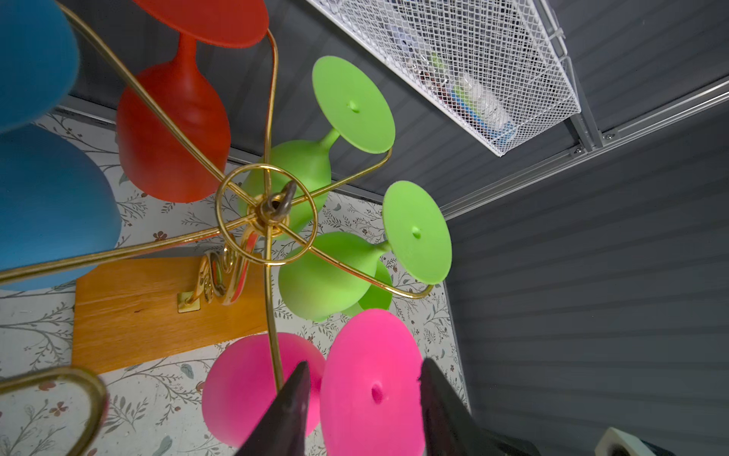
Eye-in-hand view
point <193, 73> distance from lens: 17.3 cm
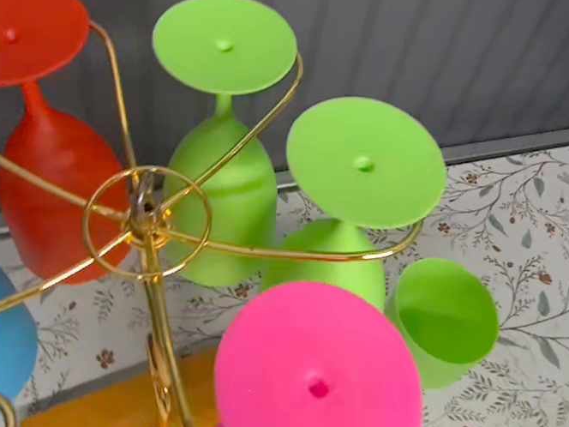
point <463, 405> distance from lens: 58.1 cm
